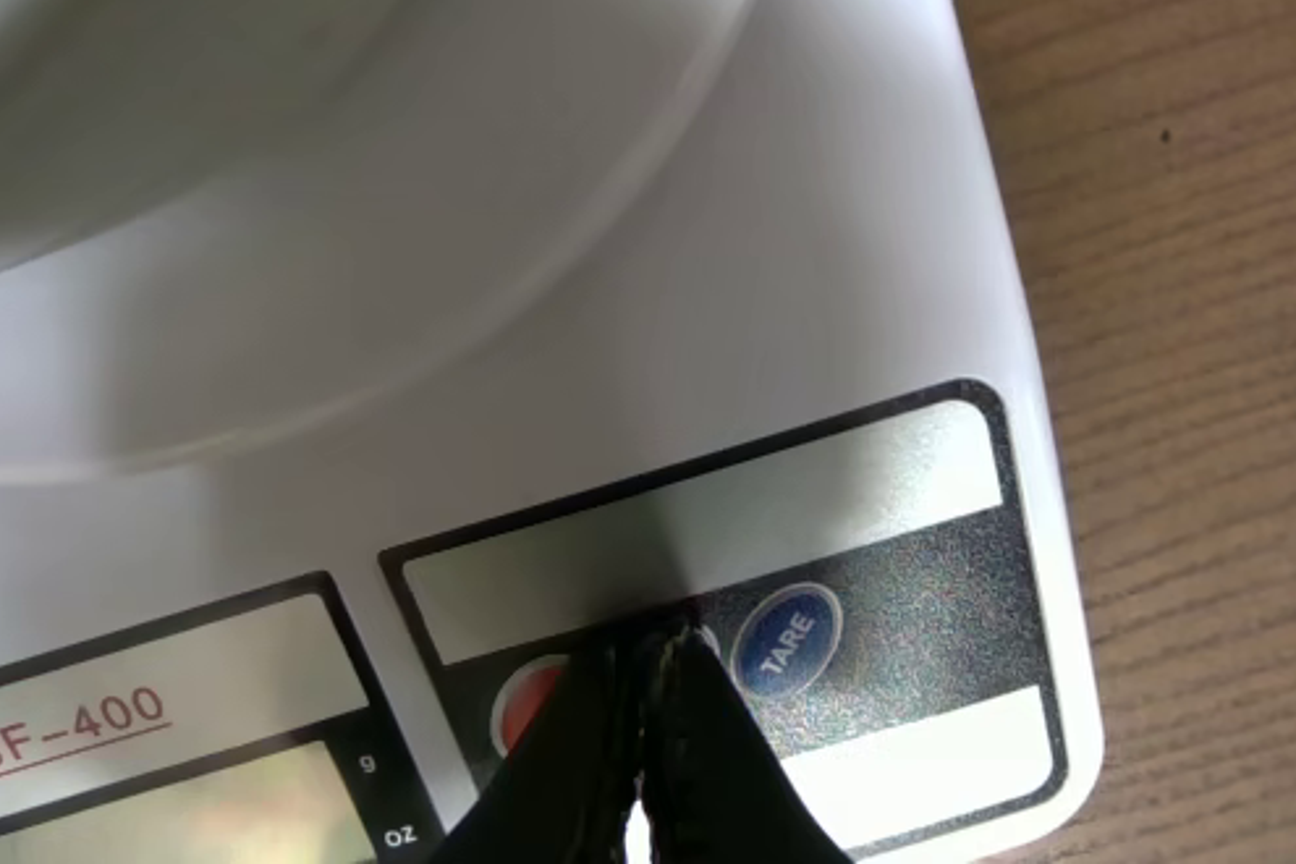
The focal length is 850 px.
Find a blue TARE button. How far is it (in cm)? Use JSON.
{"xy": [789, 640], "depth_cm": 9.5}
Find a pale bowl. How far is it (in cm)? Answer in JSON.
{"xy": [195, 103], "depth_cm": 8.0}
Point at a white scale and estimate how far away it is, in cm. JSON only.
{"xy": [901, 234], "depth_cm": 8.7}
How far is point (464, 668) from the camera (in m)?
0.09
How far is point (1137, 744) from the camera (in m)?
0.12
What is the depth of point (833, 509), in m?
0.09
